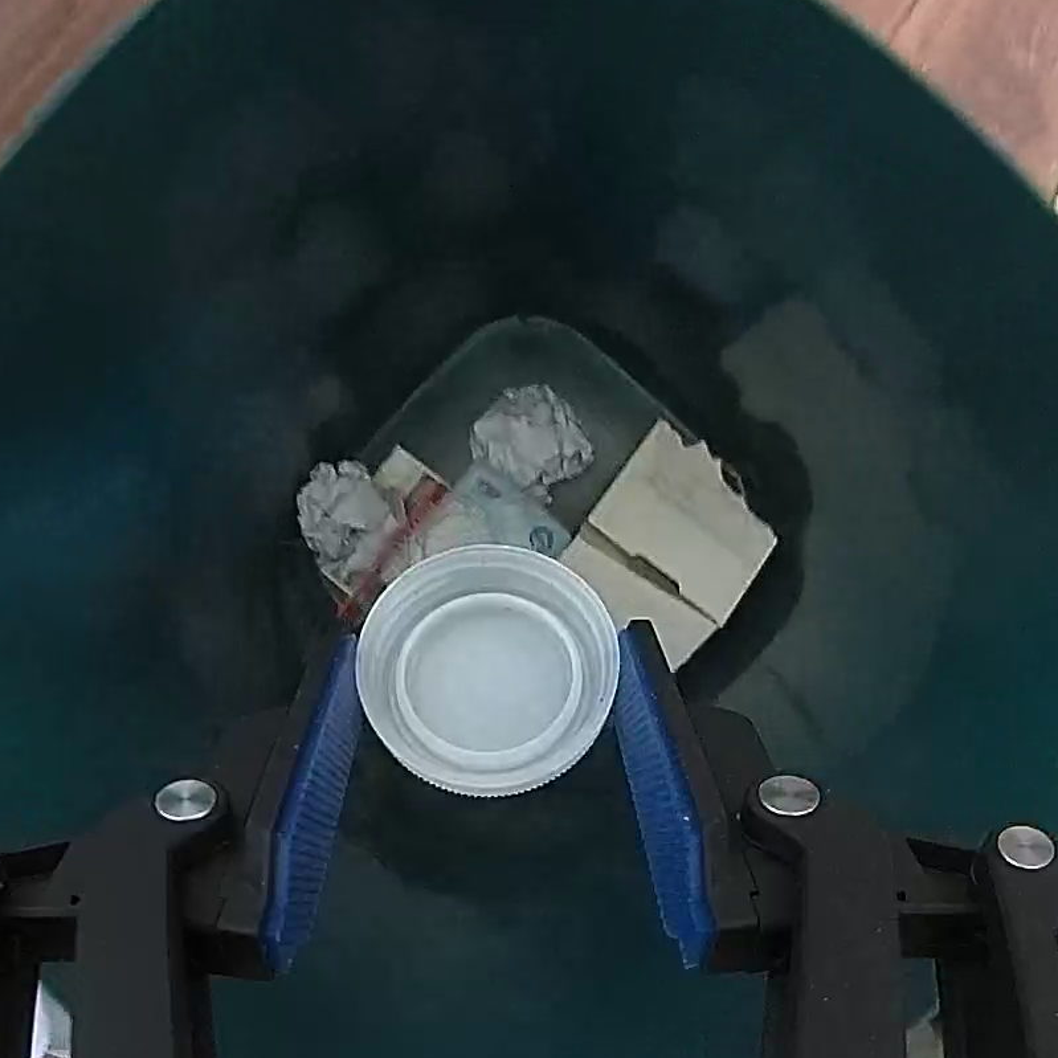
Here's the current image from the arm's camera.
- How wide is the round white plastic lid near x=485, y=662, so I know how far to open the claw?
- About 4.1 cm.
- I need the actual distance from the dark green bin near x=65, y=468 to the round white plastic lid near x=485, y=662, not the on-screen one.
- About 13.8 cm.
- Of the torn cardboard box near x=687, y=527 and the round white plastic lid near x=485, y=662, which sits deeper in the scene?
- The torn cardboard box.
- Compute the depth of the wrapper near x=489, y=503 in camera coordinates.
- About 35.3 cm.
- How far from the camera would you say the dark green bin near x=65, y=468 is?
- About 19.8 cm.
